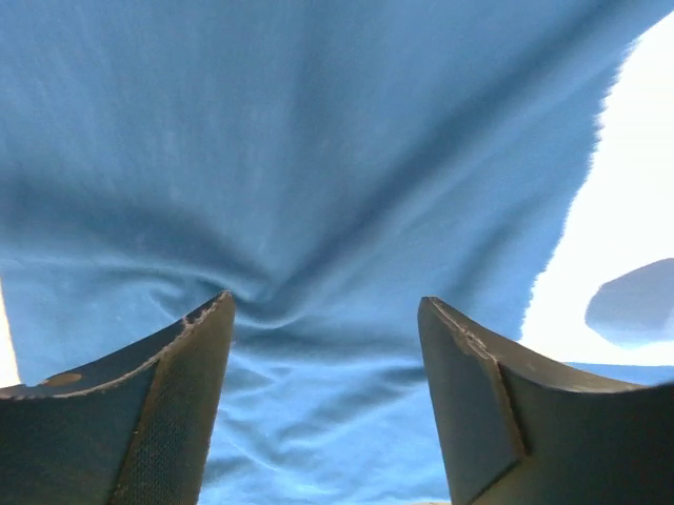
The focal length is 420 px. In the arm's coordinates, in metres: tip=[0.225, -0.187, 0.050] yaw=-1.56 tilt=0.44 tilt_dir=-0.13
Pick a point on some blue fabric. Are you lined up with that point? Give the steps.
Blue fabric: at (335, 162)
Spot straight below the gripper: (323, 258)
Error right in the image ≈ 0.005 m
Error up in the image ≈ 0.043 m
Image right, in the arm's axes = (cos(yaw), sin(yaw)) = (cos(-1.56), sin(-1.56)) = (0.011, -1.000)
Image up, in the arm's axes = (-sin(yaw), cos(yaw)) = (1.000, 0.011)
Move = error right × image right + error up × image up = 0.005 × (0.011, -1.000) + 0.043 × (1.000, 0.011) = (0.043, -0.005) m
New position = tip + move = (0.225, -0.187) + (0.043, -0.005) = (0.268, -0.192) m
Distance to move = √(0.043² + (-0.005)²) = 0.043 m
Lined up (within 0.02 m)? 0.043 ≥ 0.02, so no
